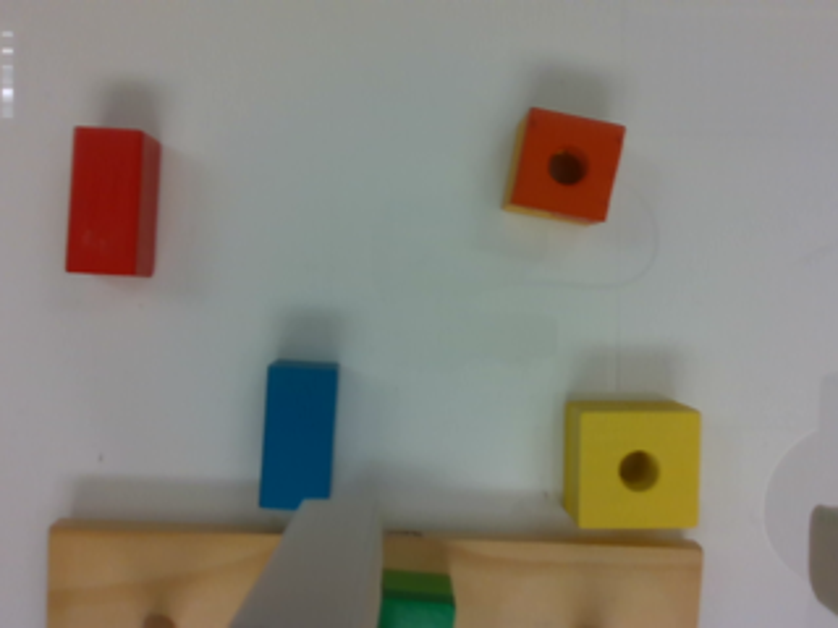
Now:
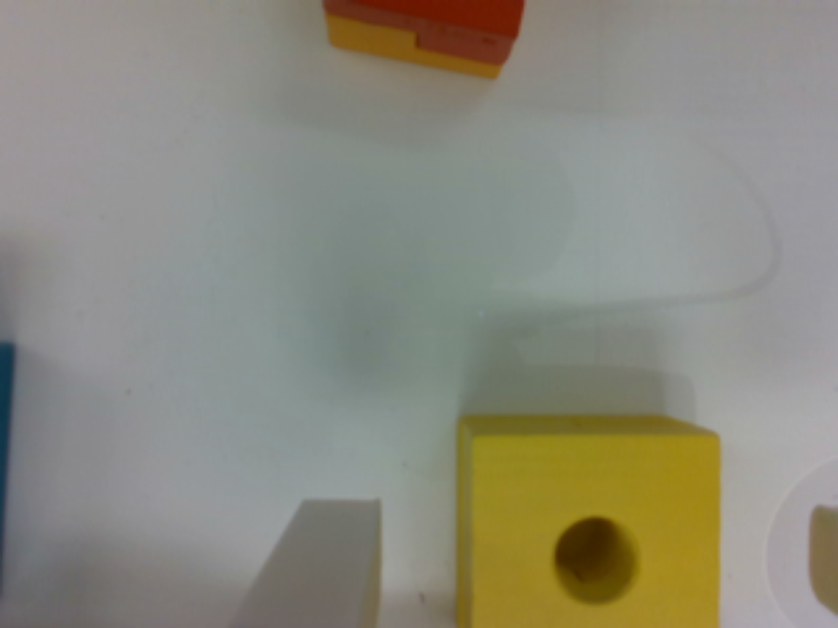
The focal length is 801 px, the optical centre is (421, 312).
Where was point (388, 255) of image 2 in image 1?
[529, 317]
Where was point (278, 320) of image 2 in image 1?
[473, 351]
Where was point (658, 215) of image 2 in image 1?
[671, 296]
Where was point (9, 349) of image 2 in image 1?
[339, 365]
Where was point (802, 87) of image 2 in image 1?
[749, 229]
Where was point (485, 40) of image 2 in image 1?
[587, 219]
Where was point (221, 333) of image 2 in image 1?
[443, 357]
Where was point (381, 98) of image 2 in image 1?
[526, 235]
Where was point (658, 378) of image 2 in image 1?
[670, 381]
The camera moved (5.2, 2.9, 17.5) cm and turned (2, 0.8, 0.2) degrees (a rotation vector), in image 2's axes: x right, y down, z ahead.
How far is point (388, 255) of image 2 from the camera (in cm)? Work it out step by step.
In image 1: (529, 317)
Lens distortion: small
Without the rotation = (529, 317) rotated by (-2, -0.8, -0.2) degrees = (518, 345)
Parallax in x = 518 - 388 = 130 px
Pixels from centre = 518 - 421 = 97 px
Depth = (focal length * move right - pixels from centre * move ahead) / parallax = (801 * 5.2 - 97 * 17.5) / 130 = (4165.2 - 1697.5) / 130 = 2467.7 / 130 = 19.0 cm
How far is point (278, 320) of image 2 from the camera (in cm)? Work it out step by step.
In image 1: (473, 351)
Lens distortion: small
Without the rotation = (473, 351) rotated by (-2, -0.8, -0.2) degrees = (462, 379)
Parallax in x = 462 - 278 = 184 px
Pixels from centre = 462 - 421 = 41 px
Depth = (focal length * move right - pixels from centre * move ahead) / parallax = (801 * 5.2 - 41 * 17.5) / 184 = (4165.2 - 717.5) / 184 = 3447.7 / 184 = 18.7 cm
